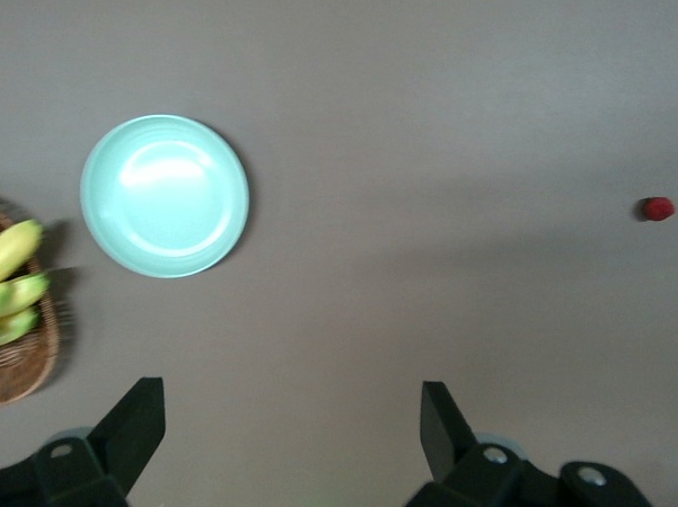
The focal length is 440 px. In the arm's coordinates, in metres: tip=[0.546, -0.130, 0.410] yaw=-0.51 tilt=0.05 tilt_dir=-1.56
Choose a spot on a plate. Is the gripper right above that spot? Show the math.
Plate: at (166, 194)
Spot straight below the gripper: (304, 246)
Gap right in the image ≈ -0.170 m
Gap up in the image ≈ 0.073 m
Image right, in the arm's axes = (cos(yaw), sin(yaw)) = (cos(-0.51), sin(-0.51)) = (0.873, -0.488)
Image up, in the arm's axes = (-sin(yaw), cos(yaw)) = (0.488, 0.873)
Move = gap right · image right + gap up · image up = -0.170 · (0.873, -0.488) + 0.073 · (0.488, 0.873) = (-0.113, 0.147) m
Goal = tip + move = (0.546, -0.130) + (-0.113, 0.147) = (0.433, 0.017) m
Distance to move = √((-0.113)² + 0.147²) = 0.185 m
Lined up (within 0.02 m)? 0.185 ≥ 0.02, so no
